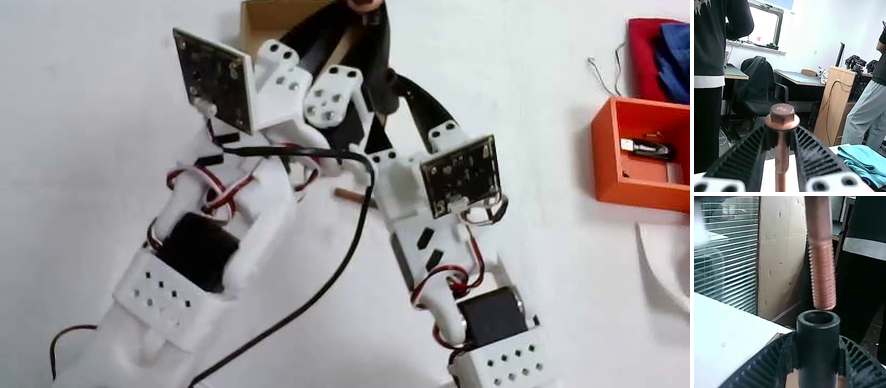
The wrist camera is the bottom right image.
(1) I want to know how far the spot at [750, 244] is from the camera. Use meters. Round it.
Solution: 1.17 meters
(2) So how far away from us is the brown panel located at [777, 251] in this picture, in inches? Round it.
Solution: 53 inches
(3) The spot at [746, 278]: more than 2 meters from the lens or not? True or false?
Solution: false
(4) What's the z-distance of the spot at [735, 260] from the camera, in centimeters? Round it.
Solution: 115 centimeters
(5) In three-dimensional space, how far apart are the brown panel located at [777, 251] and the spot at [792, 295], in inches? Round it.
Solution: 15 inches
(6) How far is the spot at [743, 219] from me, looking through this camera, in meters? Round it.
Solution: 1.12 meters
